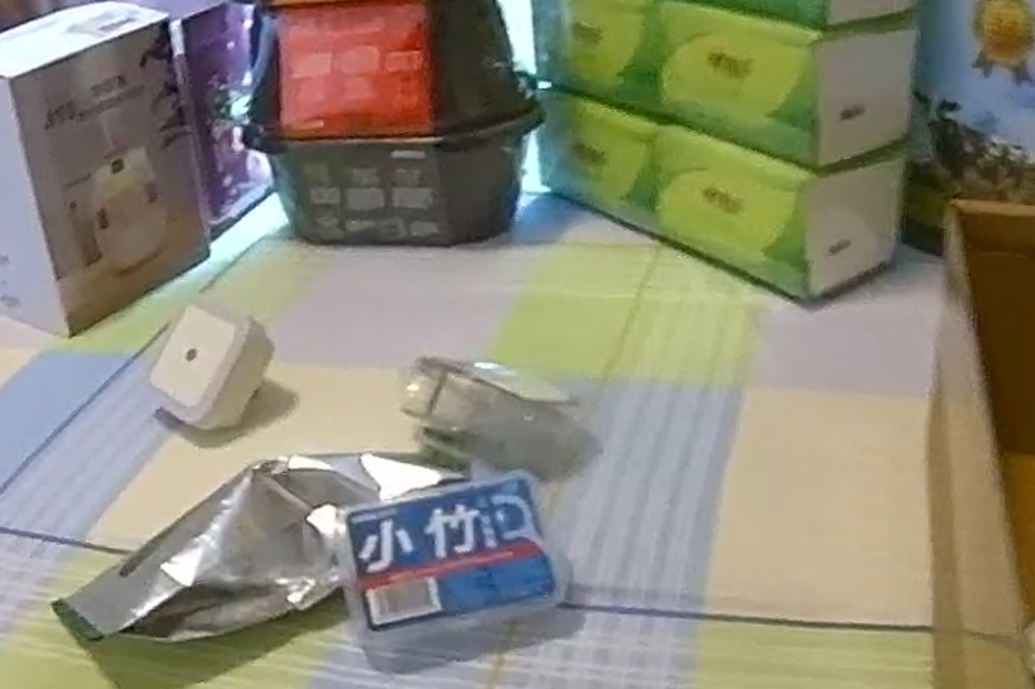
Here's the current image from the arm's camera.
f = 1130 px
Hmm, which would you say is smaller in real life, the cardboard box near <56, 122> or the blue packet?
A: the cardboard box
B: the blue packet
B
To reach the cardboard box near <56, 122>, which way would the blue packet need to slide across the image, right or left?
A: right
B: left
B
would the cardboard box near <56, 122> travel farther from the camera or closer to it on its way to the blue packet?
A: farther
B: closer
B
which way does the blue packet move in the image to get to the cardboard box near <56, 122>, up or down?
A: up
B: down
A
